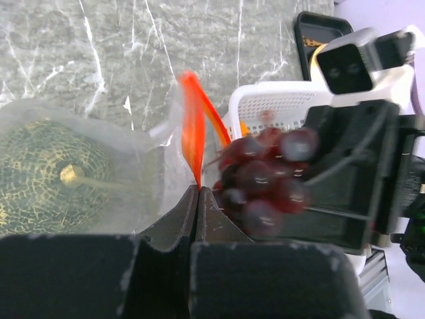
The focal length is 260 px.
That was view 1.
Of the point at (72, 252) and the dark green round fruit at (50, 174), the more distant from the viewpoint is the dark green round fruit at (50, 174).
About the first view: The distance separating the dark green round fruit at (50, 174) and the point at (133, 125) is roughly 0.122 metres.
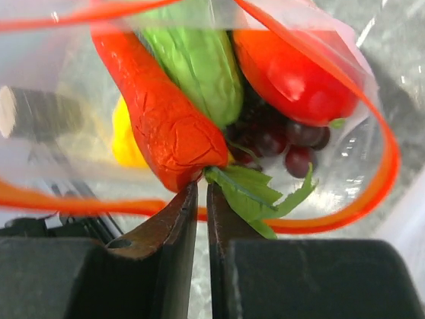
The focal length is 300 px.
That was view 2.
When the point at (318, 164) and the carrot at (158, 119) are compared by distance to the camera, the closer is the carrot at (158, 119).
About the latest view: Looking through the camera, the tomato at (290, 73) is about 0.150 metres away.
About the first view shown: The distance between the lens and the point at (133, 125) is 0.369 metres.
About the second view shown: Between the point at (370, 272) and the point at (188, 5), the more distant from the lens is the point at (188, 5).
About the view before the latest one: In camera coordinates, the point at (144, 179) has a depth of 0.371 metres.
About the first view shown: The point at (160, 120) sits 0.392 metres from the camera.
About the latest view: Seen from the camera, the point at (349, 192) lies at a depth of 0.252 metres.
